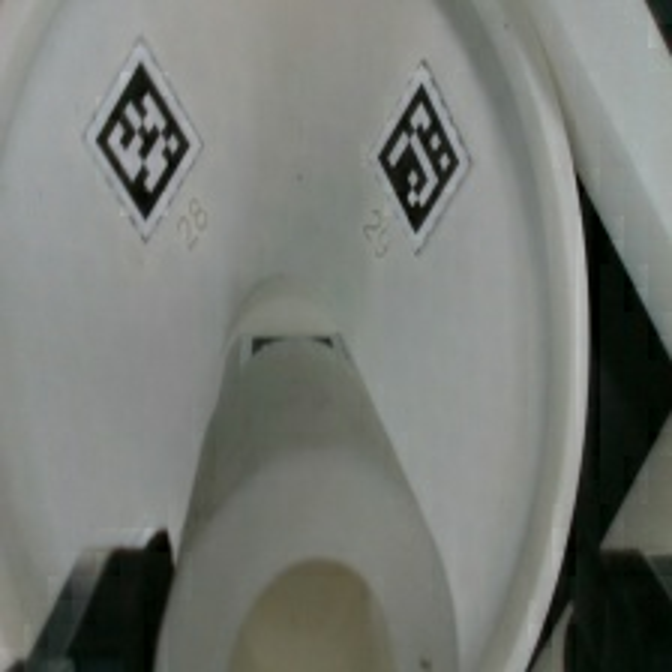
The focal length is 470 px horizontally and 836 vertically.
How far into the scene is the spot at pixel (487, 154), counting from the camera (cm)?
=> The depth of the spot at pixel (487, 154) is 16.3 centimeters.
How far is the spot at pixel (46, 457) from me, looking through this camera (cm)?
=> From the viewpoint of this photo, the spot at pixel (46, 457) is 15.3 centimeters away.
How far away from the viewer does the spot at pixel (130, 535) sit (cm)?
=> In camera coordinates, the spot at pixel (130, 535) has a depth of 15.9 centimeters.
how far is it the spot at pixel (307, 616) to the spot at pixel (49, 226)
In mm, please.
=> The vector from the spot at pixel (307, 616) to the spot at pixel (49, 226) has a length of 120 millimeters.
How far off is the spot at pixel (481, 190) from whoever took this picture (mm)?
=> The spot at pixel (481, 190) has a depth from the camera of 164 millimeters.
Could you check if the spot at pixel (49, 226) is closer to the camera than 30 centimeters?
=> Yep
